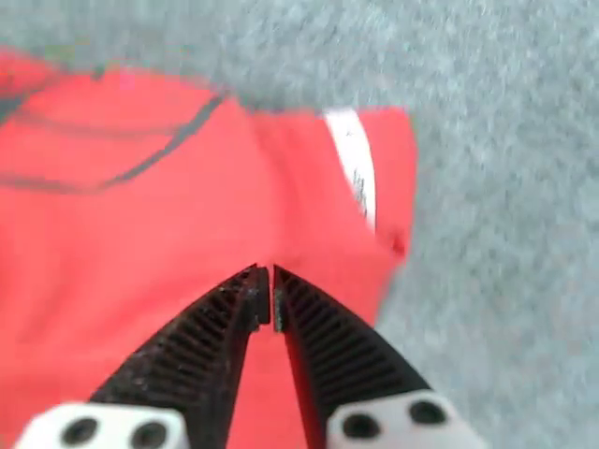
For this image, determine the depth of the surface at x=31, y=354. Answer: About 18.5 centimeters
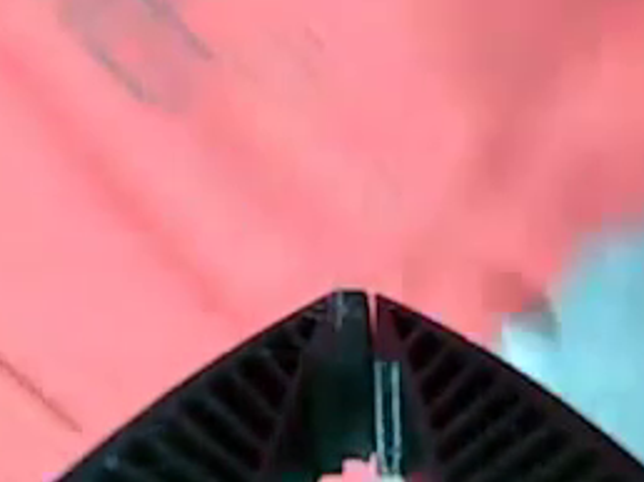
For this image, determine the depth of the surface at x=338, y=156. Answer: About 17.4 centimeters
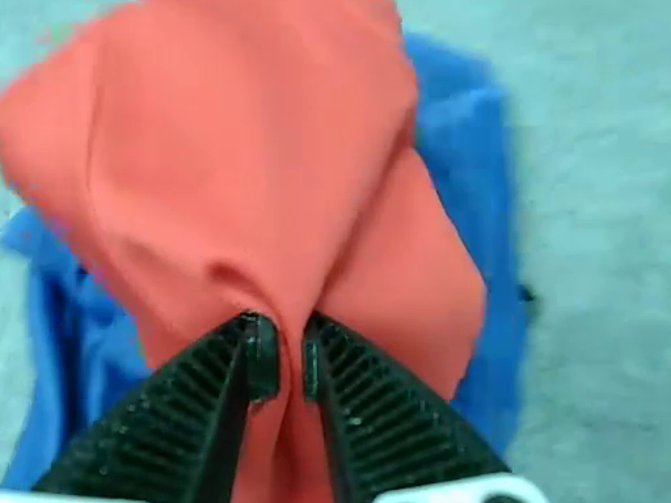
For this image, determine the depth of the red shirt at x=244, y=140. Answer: About 13.5 centimeters
